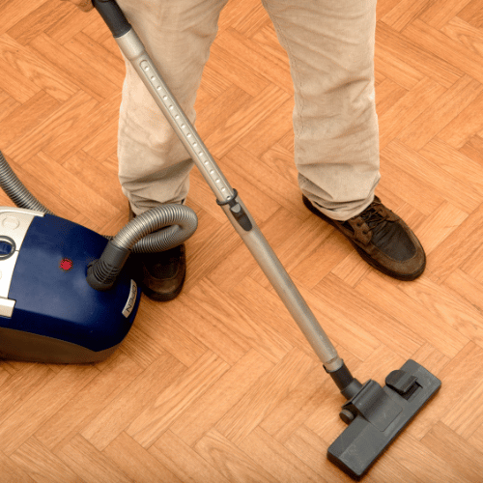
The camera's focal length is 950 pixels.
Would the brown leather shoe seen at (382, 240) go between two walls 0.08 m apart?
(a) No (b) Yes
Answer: a
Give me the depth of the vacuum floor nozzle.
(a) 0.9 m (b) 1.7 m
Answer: b
